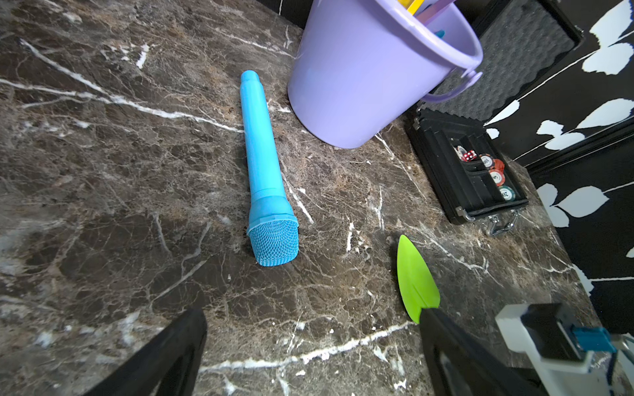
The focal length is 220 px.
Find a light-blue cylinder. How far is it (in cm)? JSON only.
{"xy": [263, 161], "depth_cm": 22.9}
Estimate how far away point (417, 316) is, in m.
0.276
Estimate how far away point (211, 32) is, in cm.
32.6
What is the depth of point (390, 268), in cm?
29.3
